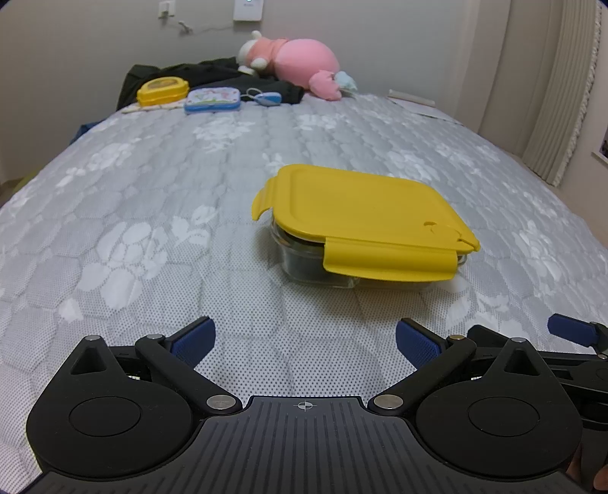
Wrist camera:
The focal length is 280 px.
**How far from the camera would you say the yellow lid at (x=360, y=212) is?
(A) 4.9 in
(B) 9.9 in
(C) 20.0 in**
B

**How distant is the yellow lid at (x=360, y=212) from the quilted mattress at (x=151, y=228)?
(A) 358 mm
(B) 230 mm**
B

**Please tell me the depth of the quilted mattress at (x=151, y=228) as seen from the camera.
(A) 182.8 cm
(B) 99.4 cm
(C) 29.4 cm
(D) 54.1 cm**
C

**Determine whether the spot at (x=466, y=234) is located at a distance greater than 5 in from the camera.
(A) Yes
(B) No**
A

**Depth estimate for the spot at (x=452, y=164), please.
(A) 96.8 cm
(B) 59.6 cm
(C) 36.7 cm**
B

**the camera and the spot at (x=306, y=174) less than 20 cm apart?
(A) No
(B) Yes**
A

